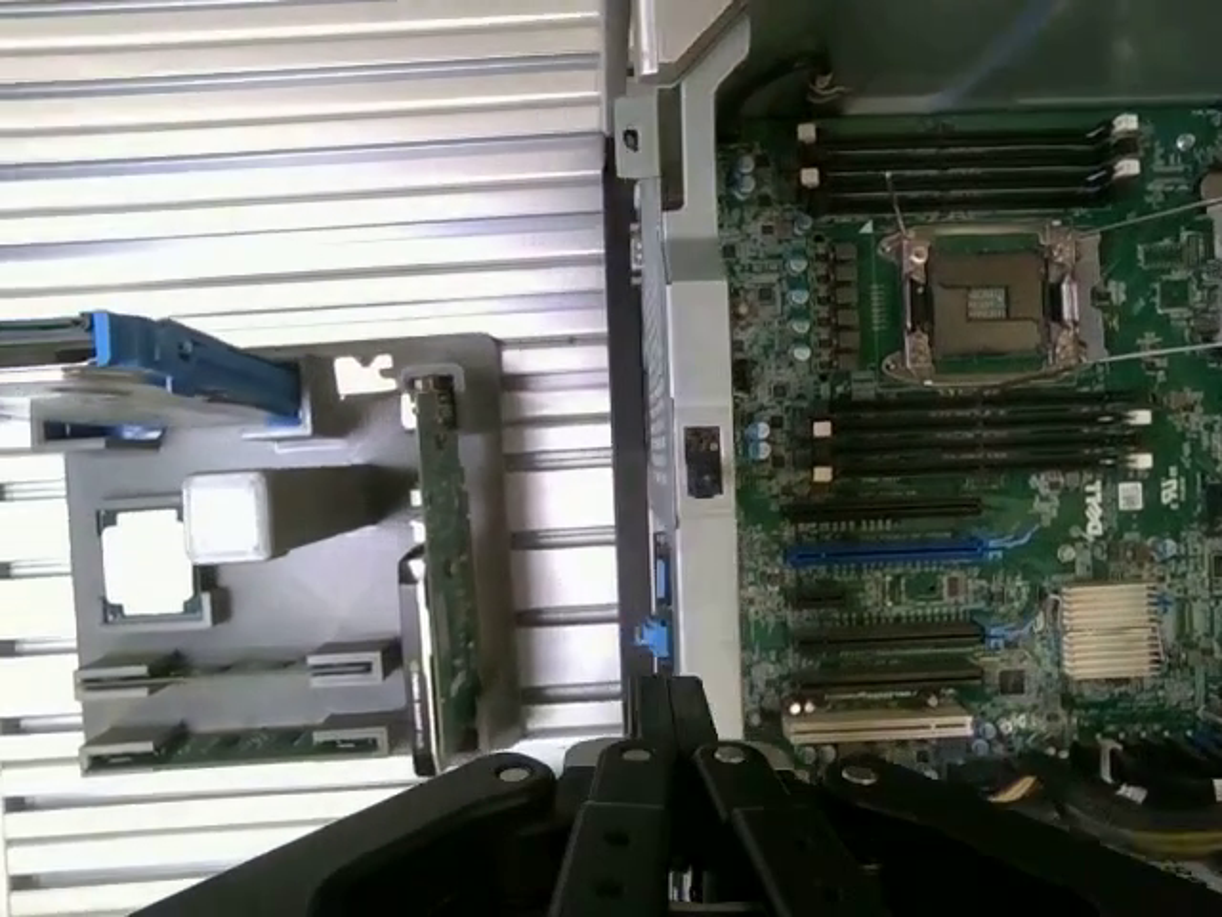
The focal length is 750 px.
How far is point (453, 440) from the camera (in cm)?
33.5
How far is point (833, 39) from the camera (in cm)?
29.0
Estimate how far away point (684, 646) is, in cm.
20.8
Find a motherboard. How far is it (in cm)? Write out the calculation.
Position in the image: (978, 297)
Opposite edges: (969, 115), (986, 761)
Apparent span = √((986 - 969)² + (761 - 115)²) = 646 px
True span ≈ 30.6 cm
Distance from the camera = focal length · true span / apparent span = 750 · 30.6 / 646 = 35.5 cm
